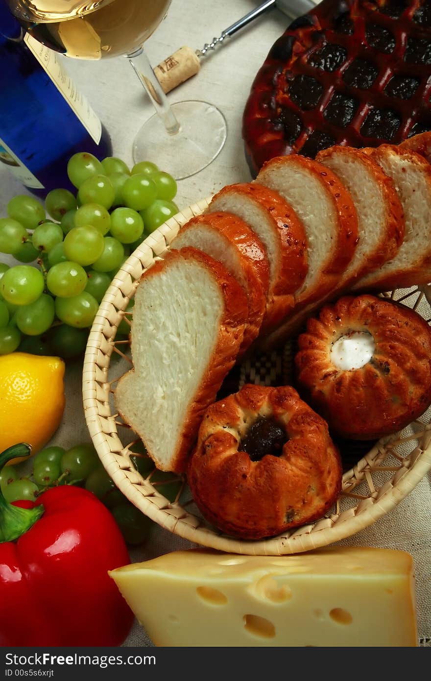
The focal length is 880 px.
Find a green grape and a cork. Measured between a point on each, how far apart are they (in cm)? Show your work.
Green grape: at (77, 310), depth ~ 55.9 cm
Cork: at (177, 68), depth ~ 69.0 cm
Gap in the image plane ~ 20.3 cm
Depth gap = 69.0 - 55.9 = 13.1 cm
Distance = sqrt(gap in the image plane**2 + depth gap**2) = sqrt(20.3**2 + 13.1**2) = 24.2 cm
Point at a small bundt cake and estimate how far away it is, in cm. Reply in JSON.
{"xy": [263, 464], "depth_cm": 46.4}
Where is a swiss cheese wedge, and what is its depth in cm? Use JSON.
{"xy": [275, 598], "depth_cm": 44.4}
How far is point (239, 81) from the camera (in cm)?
69.5
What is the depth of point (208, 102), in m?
0.696
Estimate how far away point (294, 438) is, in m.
0.471
